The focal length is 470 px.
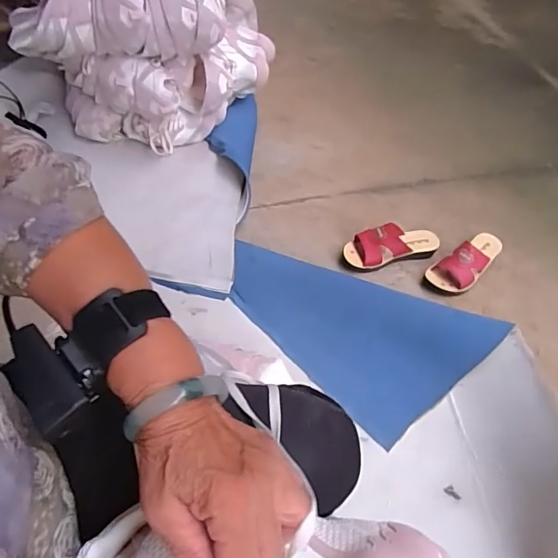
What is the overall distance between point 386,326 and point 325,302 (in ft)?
0.415

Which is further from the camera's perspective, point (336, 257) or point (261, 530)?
point (336, 257)

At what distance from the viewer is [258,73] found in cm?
119.2

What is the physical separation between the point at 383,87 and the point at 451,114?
22.1 centimetres

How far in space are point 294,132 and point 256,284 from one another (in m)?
0.560

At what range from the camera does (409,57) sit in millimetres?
1578

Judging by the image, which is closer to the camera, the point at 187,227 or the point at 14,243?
the point at 14,243

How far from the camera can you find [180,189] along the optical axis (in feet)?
3.662

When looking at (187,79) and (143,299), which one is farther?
(187,79)

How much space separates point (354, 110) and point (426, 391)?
86.8 cm

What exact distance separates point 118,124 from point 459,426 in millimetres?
1024

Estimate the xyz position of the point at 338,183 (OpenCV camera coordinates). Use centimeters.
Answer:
(15.0, -24.2, 118.9)

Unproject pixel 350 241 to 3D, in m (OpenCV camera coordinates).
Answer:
(0.163, -0.085, 1.061)

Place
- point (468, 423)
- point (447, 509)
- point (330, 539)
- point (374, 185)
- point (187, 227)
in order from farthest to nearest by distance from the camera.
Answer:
point (374, 185), point (187, 227), point (468, 423), point (447, 509), point (330, 539)

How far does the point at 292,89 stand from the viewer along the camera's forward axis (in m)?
1.447

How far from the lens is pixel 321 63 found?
1.521 metres

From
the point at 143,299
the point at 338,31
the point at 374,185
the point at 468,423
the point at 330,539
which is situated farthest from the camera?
the point at 338,31

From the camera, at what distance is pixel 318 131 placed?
1315 mm

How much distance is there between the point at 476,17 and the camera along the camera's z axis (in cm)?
189.1

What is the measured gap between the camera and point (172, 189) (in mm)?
1121

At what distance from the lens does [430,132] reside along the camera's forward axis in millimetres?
1343

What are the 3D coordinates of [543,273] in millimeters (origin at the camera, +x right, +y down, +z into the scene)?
(600, -13, 1065)

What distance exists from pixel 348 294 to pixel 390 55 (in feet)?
3.361
